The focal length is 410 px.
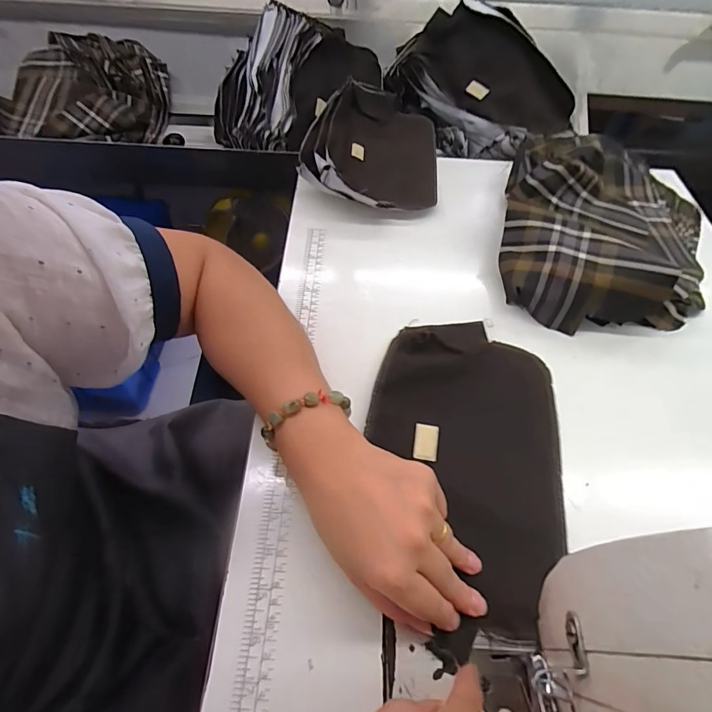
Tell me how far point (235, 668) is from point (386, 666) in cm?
9.6

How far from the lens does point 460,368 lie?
36.9 centimetres

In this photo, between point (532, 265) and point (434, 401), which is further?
point (532, 265)

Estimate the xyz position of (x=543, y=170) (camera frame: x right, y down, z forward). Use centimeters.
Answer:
(21.5, -21.4, 47.9)

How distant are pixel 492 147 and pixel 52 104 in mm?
705

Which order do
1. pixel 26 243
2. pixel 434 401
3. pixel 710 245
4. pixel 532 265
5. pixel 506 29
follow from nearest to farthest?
pixel 26 243, pixel 434 401, pixel 532 265, pixel 710 245, pixel 506 29

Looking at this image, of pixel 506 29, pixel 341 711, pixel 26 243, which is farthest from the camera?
pixel 506 29

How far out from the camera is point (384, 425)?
13.70 inches

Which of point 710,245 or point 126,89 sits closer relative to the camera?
point 710,245

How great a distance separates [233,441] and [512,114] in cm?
61.0

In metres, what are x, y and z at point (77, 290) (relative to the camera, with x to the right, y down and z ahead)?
(-0.179, -0.042, 0.253)

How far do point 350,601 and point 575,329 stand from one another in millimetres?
324

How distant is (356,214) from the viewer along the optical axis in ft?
1.630

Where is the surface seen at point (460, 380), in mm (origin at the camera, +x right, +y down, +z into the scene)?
(92, 22, 365)

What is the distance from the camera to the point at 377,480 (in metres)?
0.256

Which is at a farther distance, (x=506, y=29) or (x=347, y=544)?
(x=506, y=29)

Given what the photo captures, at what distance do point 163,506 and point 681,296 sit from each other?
0.569 meters

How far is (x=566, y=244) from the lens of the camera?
41.1cm

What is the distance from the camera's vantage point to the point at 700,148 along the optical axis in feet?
4.928

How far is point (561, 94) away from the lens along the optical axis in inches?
22.98

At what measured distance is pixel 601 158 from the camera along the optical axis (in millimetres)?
512

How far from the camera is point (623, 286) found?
39.4 cm

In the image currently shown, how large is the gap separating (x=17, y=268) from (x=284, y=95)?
51.4 cm
